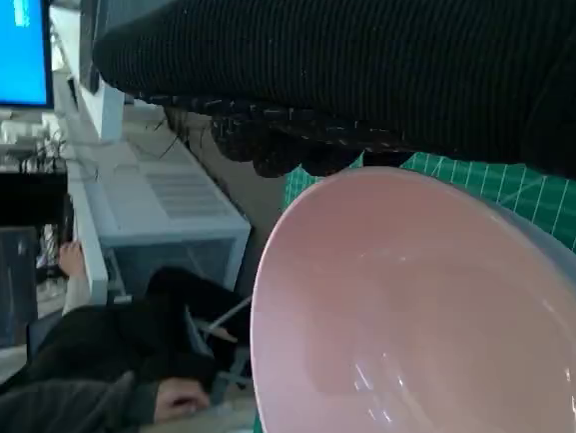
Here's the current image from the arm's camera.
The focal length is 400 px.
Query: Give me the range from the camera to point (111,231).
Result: It's roughly 167.2 cm from the lens.
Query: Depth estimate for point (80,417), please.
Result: The depth is 56.7 cm.
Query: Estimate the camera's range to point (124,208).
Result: Estimated at 188.0 cm.
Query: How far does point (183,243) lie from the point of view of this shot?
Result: Somewhere near 187.9 cm.
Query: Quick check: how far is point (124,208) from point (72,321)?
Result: Close to 77.1 cm.
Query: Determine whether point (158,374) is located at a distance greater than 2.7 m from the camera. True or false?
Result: False.
